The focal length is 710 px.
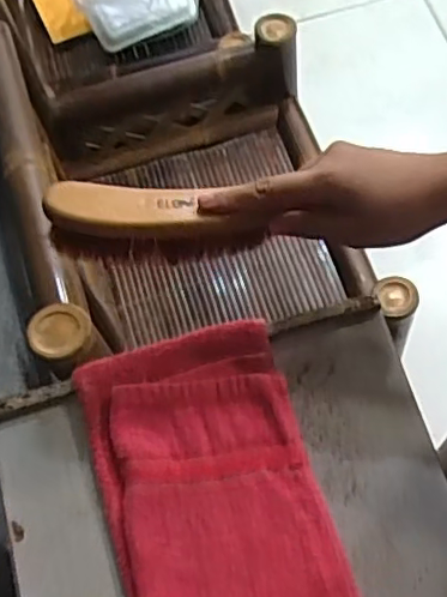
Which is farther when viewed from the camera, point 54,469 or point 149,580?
point 54,469

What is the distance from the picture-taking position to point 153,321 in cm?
118.3

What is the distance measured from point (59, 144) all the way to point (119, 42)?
21.1 cm

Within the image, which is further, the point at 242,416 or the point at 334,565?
the point at 242,416

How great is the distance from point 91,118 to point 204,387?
869mm

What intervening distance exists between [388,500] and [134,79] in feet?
3.101

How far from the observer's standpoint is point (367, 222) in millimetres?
448

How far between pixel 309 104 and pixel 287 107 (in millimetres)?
517

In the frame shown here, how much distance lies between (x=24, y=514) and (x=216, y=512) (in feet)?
0.434

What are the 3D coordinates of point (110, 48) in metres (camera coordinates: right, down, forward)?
(-0.189, -0.426, 1.330)

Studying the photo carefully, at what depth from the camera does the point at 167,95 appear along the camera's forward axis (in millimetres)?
1267

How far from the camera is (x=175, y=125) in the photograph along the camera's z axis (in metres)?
1.346

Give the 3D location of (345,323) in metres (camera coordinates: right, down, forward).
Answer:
(0.092, 0.020, 0.521)

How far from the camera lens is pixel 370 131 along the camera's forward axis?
1.845 metres

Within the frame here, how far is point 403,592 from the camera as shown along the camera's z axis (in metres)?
0.437

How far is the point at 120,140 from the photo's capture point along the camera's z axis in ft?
4.417

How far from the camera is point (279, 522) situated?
1.492ft

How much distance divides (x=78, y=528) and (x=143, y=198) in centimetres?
22.3

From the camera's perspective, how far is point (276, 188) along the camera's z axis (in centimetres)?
45.0

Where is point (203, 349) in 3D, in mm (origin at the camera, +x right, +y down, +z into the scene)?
(-14, 39, 520)
